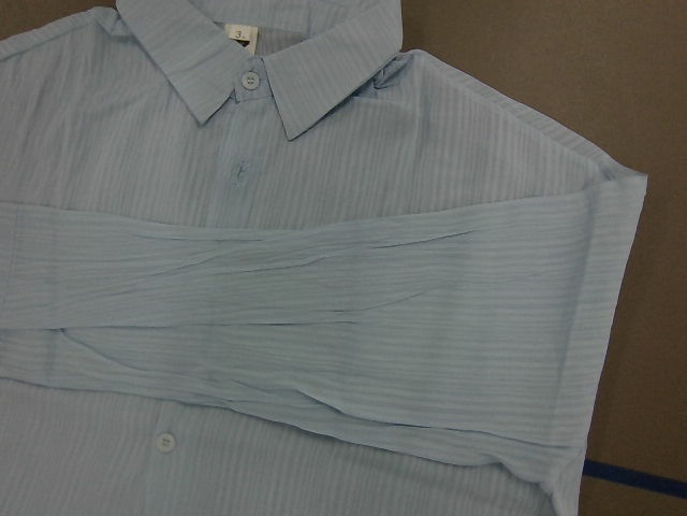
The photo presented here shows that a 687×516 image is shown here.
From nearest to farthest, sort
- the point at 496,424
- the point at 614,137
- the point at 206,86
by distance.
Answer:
the point at 496,424 → the point at 614,137 → the point at 206,86

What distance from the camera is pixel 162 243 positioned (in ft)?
1.139

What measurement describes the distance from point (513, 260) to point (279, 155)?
176 millimetres

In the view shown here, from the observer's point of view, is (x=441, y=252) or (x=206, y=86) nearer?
(x=441, y=252)

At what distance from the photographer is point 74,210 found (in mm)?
357

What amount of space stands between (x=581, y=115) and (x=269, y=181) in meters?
0.220

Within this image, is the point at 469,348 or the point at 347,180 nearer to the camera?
the point at 469,348

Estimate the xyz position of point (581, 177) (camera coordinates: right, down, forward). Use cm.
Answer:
(15.8, -5.2, 33.2)

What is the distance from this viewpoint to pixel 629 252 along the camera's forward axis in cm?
31.0

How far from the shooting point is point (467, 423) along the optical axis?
1.026 ft

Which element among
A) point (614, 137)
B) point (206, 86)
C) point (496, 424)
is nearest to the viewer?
point (496, 424)

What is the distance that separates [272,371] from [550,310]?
0.185 metres

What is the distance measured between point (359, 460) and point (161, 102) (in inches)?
11.24

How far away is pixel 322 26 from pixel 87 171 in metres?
0.201

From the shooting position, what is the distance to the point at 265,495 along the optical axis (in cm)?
31.9

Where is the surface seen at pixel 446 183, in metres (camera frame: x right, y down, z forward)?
(0.070, -0.050, 0.341)

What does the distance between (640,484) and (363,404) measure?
0.178m

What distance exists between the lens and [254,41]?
365mm

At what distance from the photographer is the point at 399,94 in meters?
0.348

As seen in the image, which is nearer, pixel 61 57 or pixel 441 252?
pixel 441 252

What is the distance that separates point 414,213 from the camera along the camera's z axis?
340mm

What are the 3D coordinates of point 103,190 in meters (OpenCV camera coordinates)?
(-0.173, -0.047, 0.355)

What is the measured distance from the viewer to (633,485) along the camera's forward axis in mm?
306
